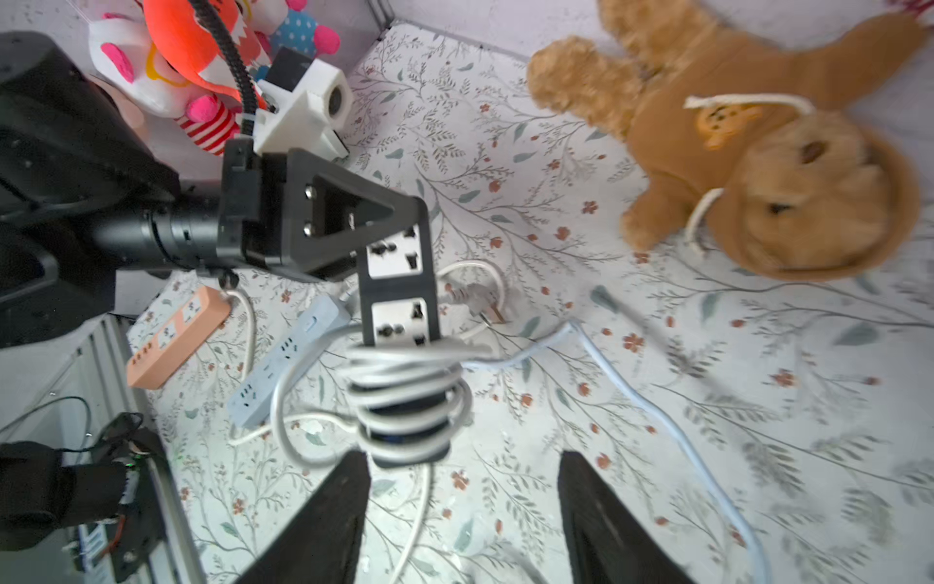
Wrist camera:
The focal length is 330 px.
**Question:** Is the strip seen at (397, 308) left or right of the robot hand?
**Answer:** left

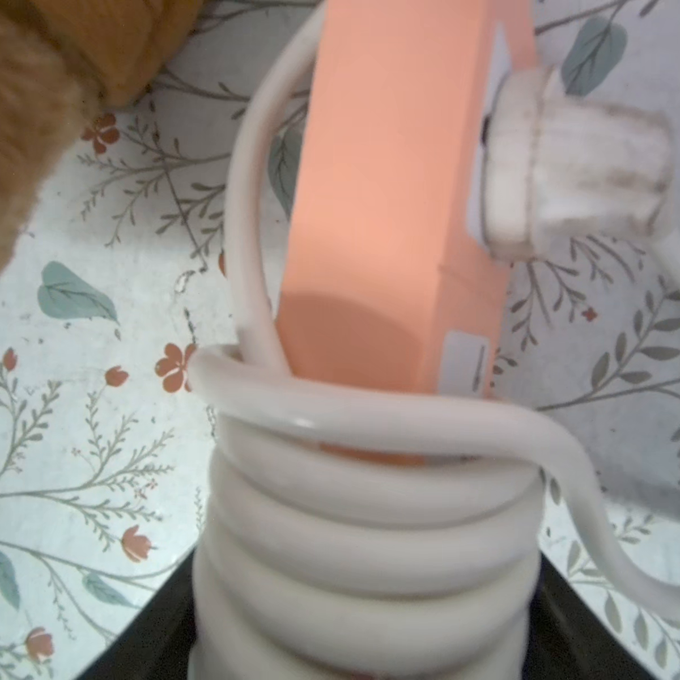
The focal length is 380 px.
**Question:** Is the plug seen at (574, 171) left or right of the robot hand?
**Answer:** right

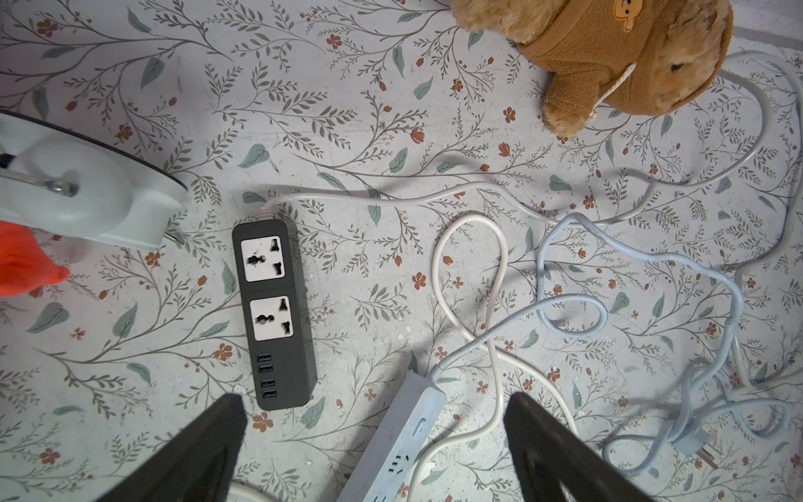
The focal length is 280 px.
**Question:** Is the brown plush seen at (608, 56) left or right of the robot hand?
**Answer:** right

